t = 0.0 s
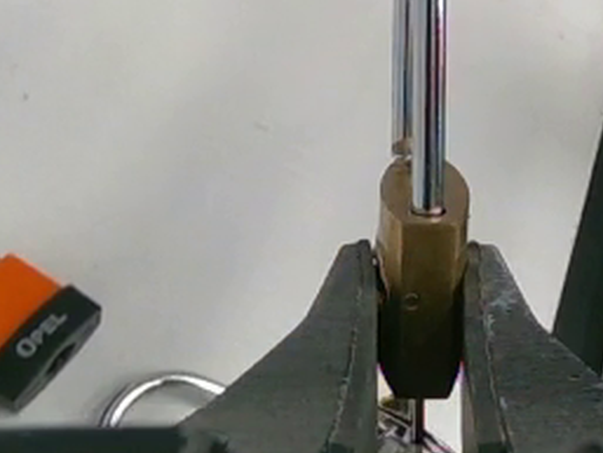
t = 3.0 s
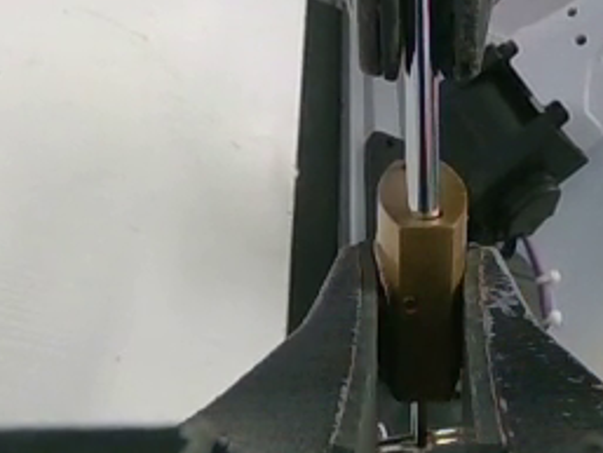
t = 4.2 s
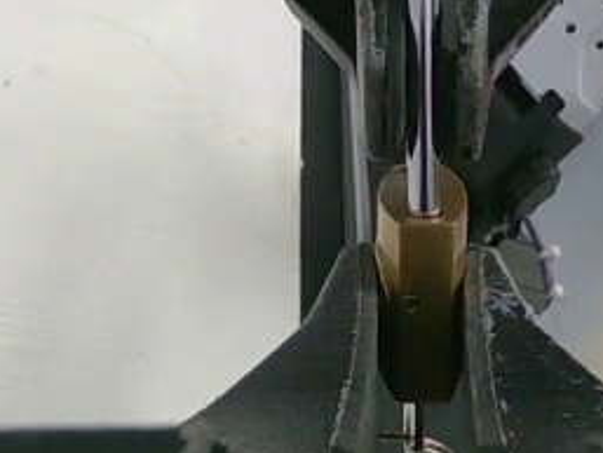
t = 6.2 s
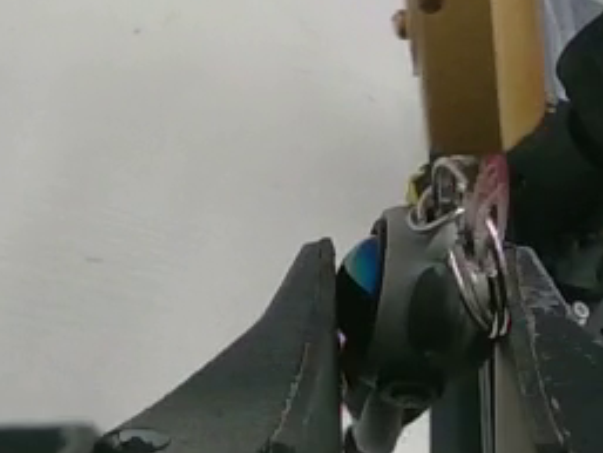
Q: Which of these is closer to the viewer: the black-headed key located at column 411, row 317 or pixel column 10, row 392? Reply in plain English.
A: Between pixel column 10, row 392 and the black-headed key located at column 411, row 317, the nearer to the camera turns out to be the black-headed key located at column 411, row 317.
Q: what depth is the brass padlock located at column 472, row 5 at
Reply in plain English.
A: The estimated depth of the brass padlock located at column 472, row 5 from the camera is 0.085 metres.
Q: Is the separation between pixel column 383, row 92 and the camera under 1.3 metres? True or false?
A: True
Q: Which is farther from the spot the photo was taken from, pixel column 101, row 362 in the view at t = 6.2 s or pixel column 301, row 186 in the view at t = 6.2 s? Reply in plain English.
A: When pixel column 101, row 362 in the view at t = 6.2 s and pixel column 301, row 186 in the view at t = 6.2 s are compared by camera distance, the farther is pixel column 301, row 186 in the view at t = 6.2 s.
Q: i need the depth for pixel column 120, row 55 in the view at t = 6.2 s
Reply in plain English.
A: Measured from the camera, pixel column 120, row 55 in the view at t = 6.2 s is 0.508 metres away.
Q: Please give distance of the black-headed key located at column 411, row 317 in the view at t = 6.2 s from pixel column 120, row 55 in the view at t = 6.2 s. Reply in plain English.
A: Measured in 3D, the distance from the black-headed key located at column 411, row 317 in the view at t = 6.2 s to pixel column 120, row 55 in the view at t = 6.2 s is 0.414 metres.
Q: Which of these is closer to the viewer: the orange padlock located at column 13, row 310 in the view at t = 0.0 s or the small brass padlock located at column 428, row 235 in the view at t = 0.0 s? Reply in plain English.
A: In the comparison between the orange padlock located at column 13, row 310 in the view at t = 0.0 s and the small brass padlock located at column 428, row 235 in the view at t = 0.0 s, the closer to the camera is the small brass padlock.
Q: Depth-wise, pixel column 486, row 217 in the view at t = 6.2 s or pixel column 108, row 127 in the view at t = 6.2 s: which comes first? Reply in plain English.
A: Looking at pixel column 486, row 217 in the view at t = 6.2 s and pixel column 108, row 127 in the view at t = 6.2 s, the camera sits closer to pixel column 486, row 217 in the view at t = 6.2 s.
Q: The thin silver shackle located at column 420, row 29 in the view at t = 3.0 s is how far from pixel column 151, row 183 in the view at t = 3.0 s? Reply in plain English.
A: As the crow flies, pixel column 151, row 183 in the view at t = 3.0 s to the thin silver shackle located at column 420, row 29 in the view at t = 3.0 s is 0.432 metres.
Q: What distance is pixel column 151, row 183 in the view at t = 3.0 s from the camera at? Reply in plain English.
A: Measured from the camera, pixel column 151, row 183 in the view at t = 3.0 s is 0.531 metres away.
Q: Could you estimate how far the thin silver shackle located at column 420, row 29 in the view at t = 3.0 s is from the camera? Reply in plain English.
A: The thin silver shackle located at column 420, row 29 in the view at t = 3.0 s is at a depth of 0.110 metres.
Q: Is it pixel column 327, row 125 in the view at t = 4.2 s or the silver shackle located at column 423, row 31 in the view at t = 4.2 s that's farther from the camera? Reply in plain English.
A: Of the pair pixel column 327, row 125 in the view at t = 4.2 s and the silver shackle located at column 423, row 31 in the view at t = 4.2 s, the one farther out is pixel column 327, row 125 in the view at t = 4.2 s.
